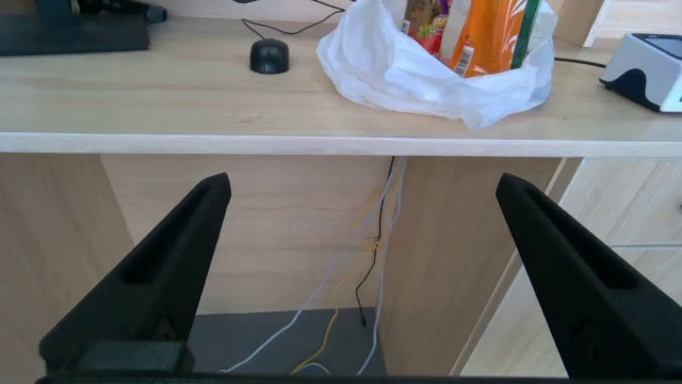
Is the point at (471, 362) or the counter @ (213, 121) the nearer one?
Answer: counter @ (213, 121)
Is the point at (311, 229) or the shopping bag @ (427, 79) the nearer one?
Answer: shopping bag @ (427, 79)
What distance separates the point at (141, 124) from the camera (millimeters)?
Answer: 314
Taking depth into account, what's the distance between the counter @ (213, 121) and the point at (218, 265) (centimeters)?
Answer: 84
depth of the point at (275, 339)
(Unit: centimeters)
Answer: 113
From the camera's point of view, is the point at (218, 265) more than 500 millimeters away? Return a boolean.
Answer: true
